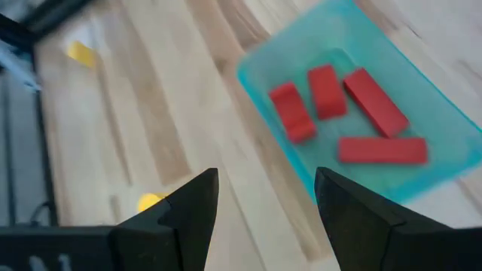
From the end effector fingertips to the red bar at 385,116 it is 18.2 cm.
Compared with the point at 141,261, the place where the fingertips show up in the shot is higher.
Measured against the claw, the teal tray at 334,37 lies right.
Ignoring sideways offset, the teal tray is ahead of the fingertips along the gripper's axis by 20.0 cm.
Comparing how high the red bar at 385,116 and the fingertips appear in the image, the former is higher.
